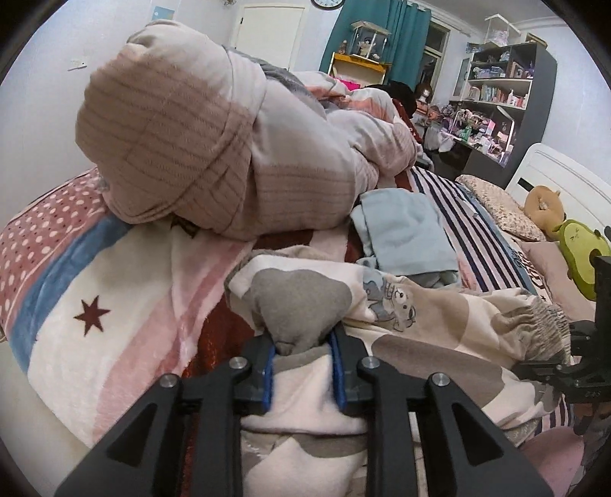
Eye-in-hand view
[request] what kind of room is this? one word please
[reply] bedroom
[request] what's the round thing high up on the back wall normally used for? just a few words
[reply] telling the time
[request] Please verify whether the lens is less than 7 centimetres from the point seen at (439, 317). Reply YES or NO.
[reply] NO
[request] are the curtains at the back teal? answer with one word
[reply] yes
